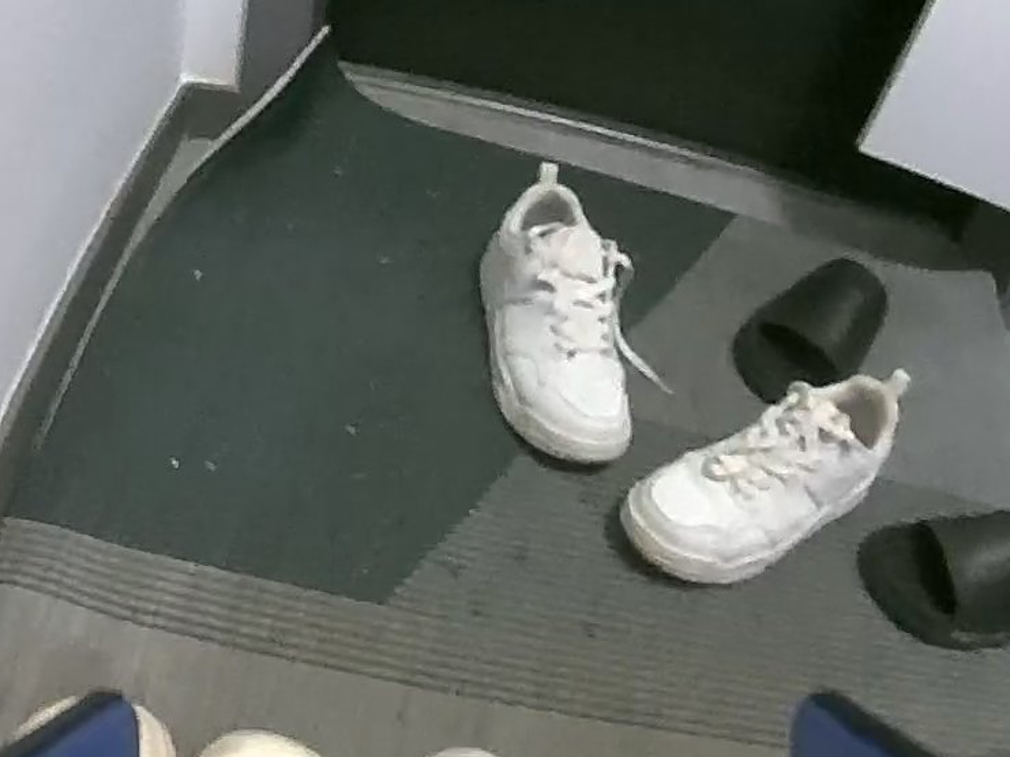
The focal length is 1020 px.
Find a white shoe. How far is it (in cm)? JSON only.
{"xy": [735, 505], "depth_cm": 77.0}
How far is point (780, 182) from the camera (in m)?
1.242
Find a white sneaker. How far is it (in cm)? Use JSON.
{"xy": [552, 277], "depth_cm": 85.2}
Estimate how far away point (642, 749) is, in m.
0.692
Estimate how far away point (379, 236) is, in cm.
97.1
